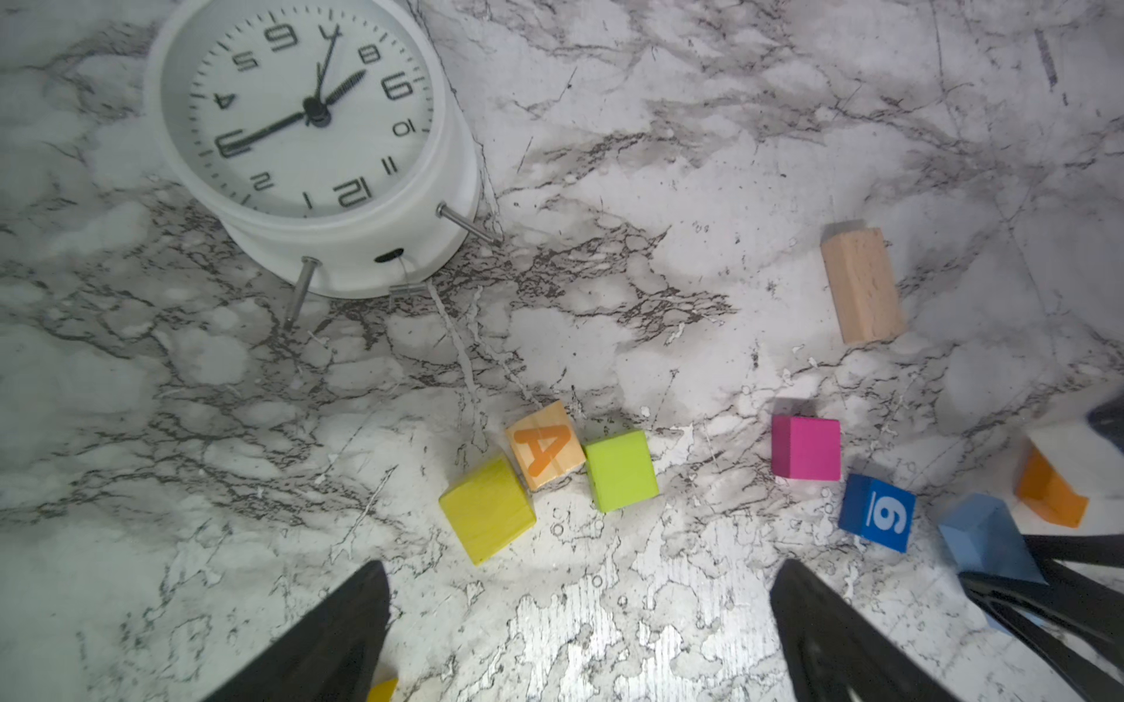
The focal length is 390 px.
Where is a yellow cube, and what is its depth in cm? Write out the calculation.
Position in the image: (486, 510)
Edges: (454, 531), (522, 487)
Size in pixels = sqrt((522 - 454)^2 + (531 - 487)^2) = 81 px
Actual size: about 3.1 cm
Distance from the camera = focal length * actual size / size in pixels = 390 * 3.1 / 81 = 14.9 cm
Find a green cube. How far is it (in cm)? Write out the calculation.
Position in the image: (619, 472)
Edges: (590, 479), (652, 463)
Size in pixels = sqrt((652 - 590)^2 + (479 - 463)^2) = 64 px
Actual size: about 3.1 cm
Distance from the camera = focal length * actual size / size in pixels = 390 * 3.1 / 64 = 18.9 cm
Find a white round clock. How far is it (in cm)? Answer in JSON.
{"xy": [305, 123], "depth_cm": 14.9}
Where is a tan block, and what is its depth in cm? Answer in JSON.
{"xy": [860, 285], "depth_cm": 21.9}
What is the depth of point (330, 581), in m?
0.175
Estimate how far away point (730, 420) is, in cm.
21.5
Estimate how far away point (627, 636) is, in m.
0.194
